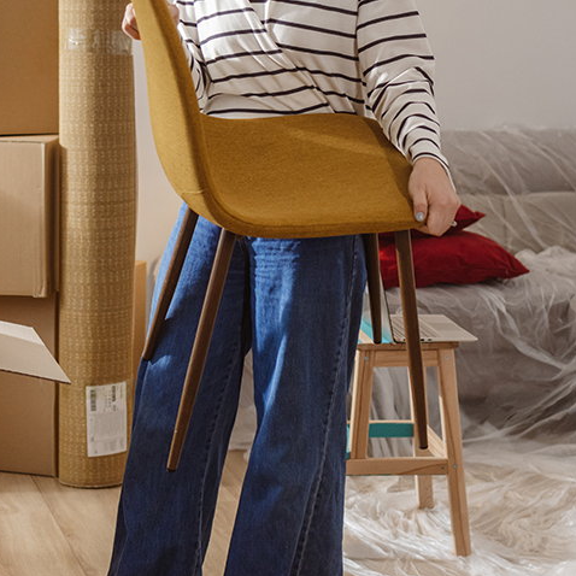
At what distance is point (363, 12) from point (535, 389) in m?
1.67

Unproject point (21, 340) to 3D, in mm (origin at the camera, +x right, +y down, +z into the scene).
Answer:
(-434, 85, 2149)

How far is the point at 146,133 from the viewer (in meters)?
3.72

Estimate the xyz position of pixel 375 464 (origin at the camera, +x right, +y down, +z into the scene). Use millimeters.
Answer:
(164, 331, 2489)

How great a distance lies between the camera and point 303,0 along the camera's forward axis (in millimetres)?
1721

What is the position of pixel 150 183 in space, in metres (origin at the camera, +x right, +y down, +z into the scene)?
(-0.39, -0.30, 3.78)

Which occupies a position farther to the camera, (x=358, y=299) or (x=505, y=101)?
(x=505, y=101)

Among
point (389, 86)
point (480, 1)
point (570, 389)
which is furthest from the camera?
point (480, 1)

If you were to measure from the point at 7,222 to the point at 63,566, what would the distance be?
2.70 feet

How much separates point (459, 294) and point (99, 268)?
891 mm

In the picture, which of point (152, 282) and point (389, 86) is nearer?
point (389, 86)

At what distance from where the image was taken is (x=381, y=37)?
172 centimetres

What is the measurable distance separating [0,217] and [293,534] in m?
1.31

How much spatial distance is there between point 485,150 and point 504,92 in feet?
1.07

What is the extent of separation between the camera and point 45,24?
2.93 metres

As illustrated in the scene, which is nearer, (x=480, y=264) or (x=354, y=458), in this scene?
(x=354, y=458)

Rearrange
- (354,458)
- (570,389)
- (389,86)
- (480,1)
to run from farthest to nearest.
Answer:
(480,1) → (570,389) → (354,458) → (389,86)

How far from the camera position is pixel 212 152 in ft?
5.54

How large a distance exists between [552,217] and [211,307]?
2.14 m

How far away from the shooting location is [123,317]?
2.94 metres

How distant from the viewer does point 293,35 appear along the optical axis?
1.73 metres

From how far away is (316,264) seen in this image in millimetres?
1790

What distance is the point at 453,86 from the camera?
3944 millimetres
